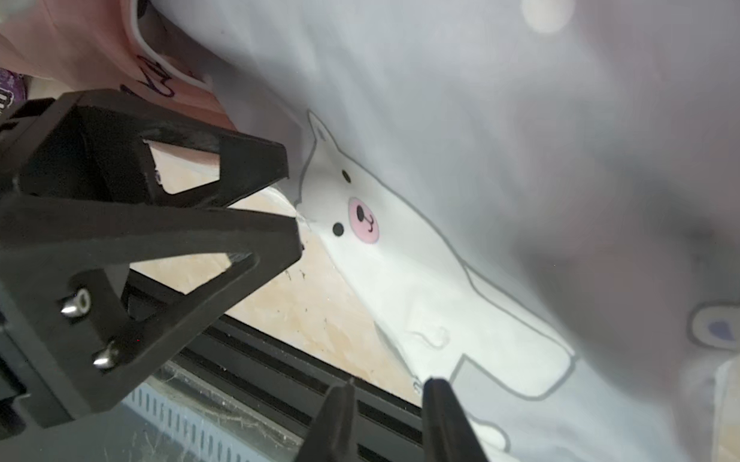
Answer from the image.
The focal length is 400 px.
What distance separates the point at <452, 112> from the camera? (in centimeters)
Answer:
10.3 centimetres.
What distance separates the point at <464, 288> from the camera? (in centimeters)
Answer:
15.6 centimetres.
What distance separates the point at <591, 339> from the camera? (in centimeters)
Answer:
12.3 centimetres.
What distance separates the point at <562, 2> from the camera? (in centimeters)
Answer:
7.8 centimetres.
